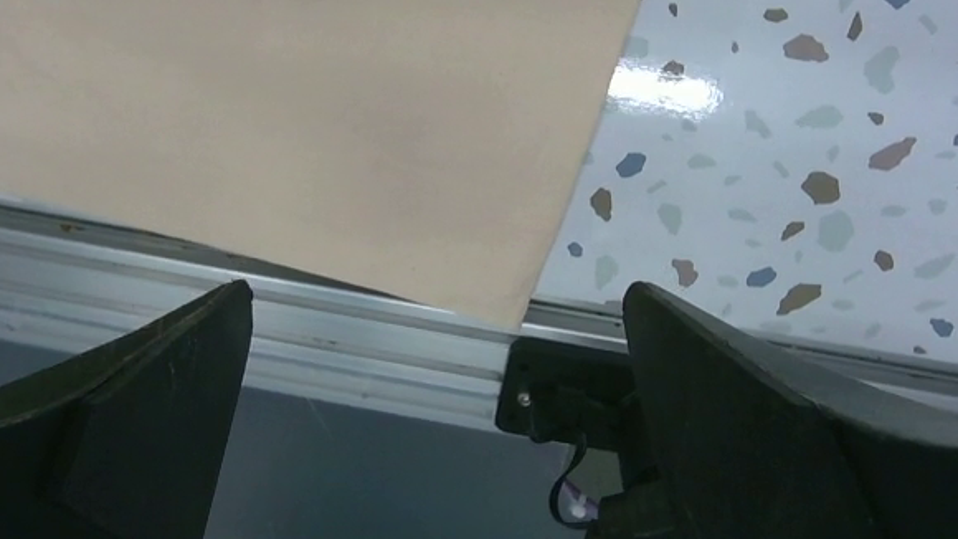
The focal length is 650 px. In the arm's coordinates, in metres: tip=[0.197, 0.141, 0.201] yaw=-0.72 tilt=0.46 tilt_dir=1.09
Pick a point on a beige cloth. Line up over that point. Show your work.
Beige cloth: pixel (306, 38)
Where the gripper would land: (486, 89)
Error right in the image ≈ -0.090 m
Error up in the image ≈ 0.024 m
Image right, in the arm's axes = (cos(yaw), sin(yaw)) = (cos(-0.72), sin(-0.72)) = (0.752, -0.659)
Image up, in the arm's axes = (-sin(yaw), cos(yaw)) = (0.659, 0.752)
Move = error right × image right + error up × image up = -0.090 × (0.752, -0.659) + 0.024 × (0.659, 0.752) = (-0.052, 0.077) m
New position = tip + move = (0.197, 0.141) + (-0.052, 0.077) = (0.145, 0.218) m
Length of the move = √((-0.052)² + 0.077²) = 0.093 m
Lined up already (within 0.02 m)? 0.093 ≥ 0.02, so no
